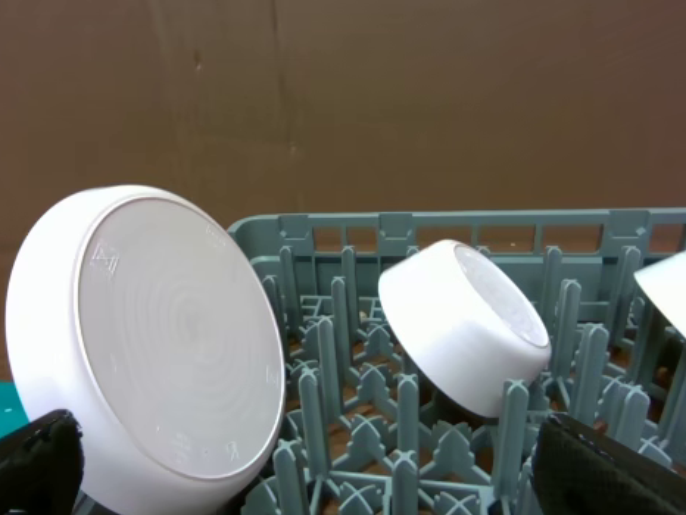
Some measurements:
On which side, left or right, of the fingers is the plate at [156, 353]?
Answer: Left.
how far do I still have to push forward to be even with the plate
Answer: 4.6 inches.
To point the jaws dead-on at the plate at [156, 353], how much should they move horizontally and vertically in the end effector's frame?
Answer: Left 2.8 inches / down 2.4 inches.
